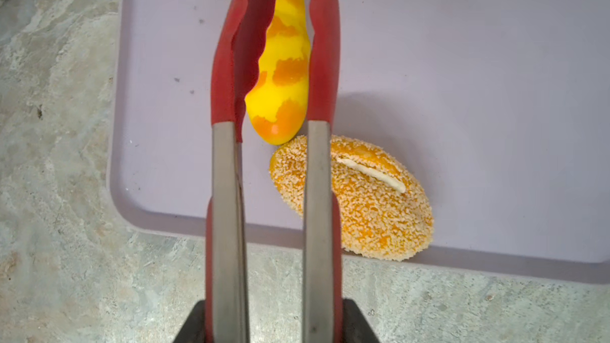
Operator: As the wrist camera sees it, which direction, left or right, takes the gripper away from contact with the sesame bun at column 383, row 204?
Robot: Left.
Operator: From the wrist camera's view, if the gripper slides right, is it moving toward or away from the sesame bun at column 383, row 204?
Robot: Toward.
